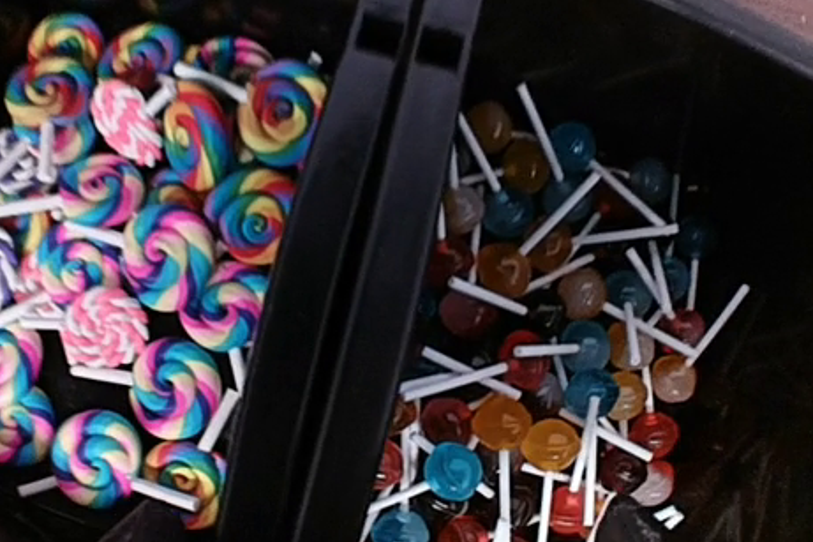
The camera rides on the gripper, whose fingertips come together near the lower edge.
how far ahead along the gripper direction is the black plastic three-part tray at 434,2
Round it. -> 0.04 m.
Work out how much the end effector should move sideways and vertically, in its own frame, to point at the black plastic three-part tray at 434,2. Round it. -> Right: 0.01 m and up: 0.08 m.
